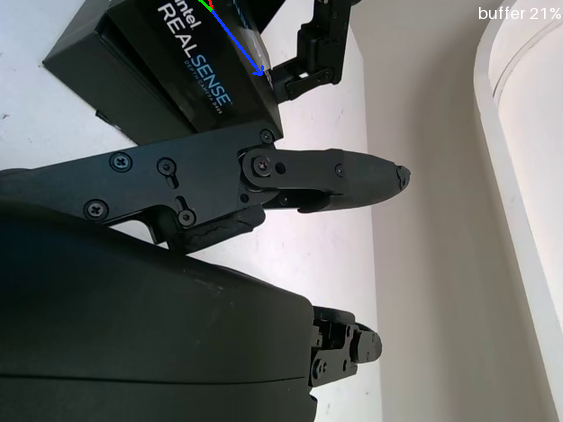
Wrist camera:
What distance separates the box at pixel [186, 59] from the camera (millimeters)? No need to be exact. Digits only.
155
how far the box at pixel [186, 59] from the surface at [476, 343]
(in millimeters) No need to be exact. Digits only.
586
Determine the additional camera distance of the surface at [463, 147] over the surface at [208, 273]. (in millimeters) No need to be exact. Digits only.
621
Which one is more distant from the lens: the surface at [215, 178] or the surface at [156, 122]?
surface at [156, 122]
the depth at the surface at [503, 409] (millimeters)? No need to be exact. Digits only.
489
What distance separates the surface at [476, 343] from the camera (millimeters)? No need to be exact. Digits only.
542
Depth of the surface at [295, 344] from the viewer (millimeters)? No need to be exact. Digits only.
91
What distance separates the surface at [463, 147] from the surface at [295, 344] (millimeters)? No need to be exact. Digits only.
718
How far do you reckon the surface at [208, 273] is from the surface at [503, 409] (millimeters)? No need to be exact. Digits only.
595
